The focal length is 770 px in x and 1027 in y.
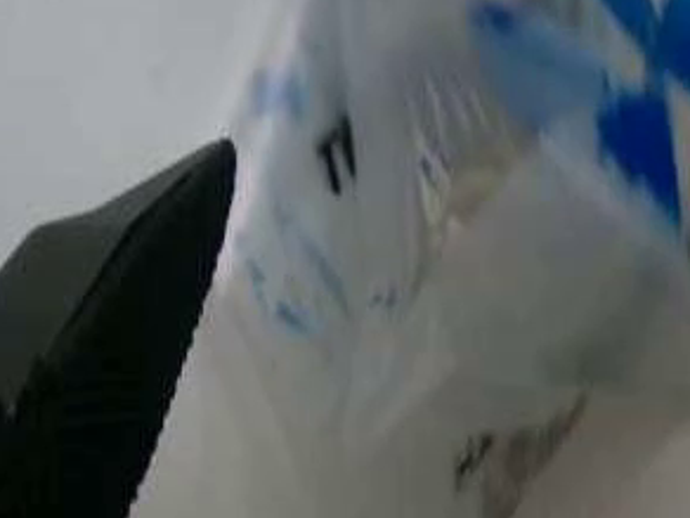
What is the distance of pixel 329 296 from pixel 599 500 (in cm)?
29.2

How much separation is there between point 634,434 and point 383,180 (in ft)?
0.96

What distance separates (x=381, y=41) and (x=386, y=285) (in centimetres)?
10.2

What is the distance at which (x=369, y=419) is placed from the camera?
46.5cm

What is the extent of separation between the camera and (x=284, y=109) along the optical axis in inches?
14.92

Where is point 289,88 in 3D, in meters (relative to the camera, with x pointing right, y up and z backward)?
(-0.026, 0.062, -0.379)

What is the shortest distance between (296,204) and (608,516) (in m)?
0.35

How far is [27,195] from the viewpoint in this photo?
37.4 centimetres

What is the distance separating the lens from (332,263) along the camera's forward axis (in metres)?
0.41

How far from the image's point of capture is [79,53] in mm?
365

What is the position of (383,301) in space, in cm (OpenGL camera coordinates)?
(2.3, -1.7, -43.3)

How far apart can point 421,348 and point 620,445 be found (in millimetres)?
212

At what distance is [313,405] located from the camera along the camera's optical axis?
424 mm

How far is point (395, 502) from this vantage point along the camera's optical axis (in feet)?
1.60

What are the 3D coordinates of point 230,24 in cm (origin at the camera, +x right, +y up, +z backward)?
(-5.5, 8.6, -38.4)

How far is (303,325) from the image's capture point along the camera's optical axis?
40.7 centimetres

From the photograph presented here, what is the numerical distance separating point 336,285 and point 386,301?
0.04 m

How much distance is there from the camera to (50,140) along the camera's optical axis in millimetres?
371
